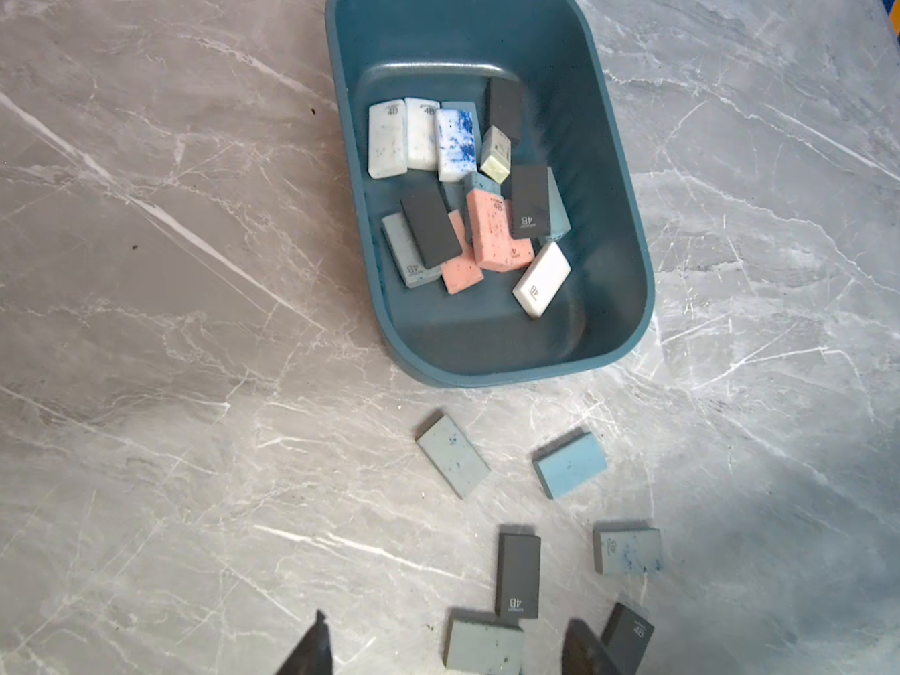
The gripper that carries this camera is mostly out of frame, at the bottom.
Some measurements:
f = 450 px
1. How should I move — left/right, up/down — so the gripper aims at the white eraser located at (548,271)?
Needs 0.065 meters to the right and 0.019 meters up to point at the white eraser located at (548,271).
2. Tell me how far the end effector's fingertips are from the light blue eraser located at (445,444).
0.181 meters in a straight line.
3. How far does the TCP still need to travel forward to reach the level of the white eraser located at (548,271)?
0.241 meters ahead.
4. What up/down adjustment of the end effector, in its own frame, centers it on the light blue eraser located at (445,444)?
The up/down move of the end effector in its own frame that lines it up with the light blue eraser located at (445,444) is 0.063 meters down.
